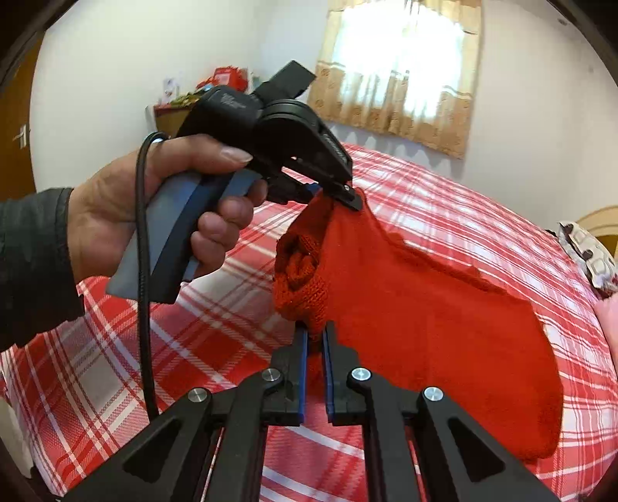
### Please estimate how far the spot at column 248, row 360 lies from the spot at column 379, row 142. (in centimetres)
214.6 cm

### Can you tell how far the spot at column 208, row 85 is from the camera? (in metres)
1.514 m

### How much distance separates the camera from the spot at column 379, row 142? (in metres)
1.842 m

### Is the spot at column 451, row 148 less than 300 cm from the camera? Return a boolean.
True

